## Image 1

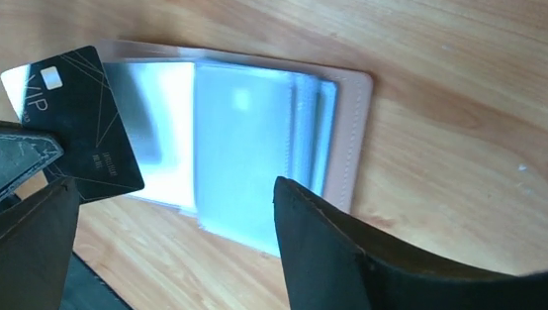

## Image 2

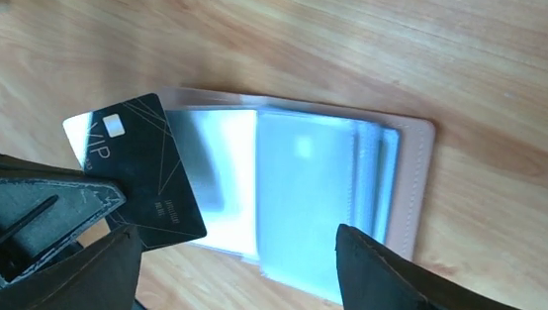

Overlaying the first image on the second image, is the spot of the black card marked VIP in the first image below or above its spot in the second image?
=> above
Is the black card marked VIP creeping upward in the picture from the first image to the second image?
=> no
